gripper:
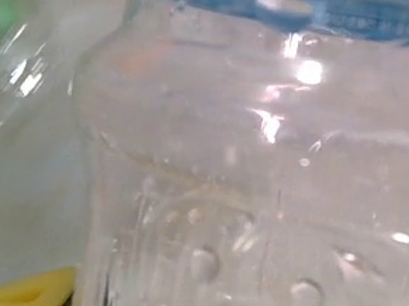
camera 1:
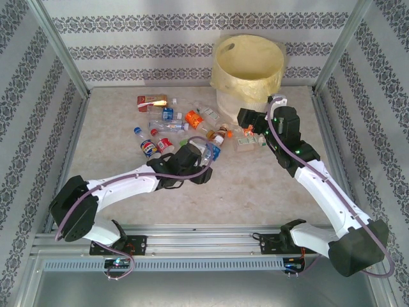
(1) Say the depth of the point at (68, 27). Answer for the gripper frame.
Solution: The distance from the camera to the point at (68, 27) is 19.9cm.
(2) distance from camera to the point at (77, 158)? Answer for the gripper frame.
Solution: The point at (77, 158) appears at a camera distance of 19.4cm.
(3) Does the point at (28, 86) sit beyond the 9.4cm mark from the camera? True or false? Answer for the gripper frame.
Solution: True
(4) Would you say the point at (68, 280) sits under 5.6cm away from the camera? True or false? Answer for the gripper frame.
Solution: False
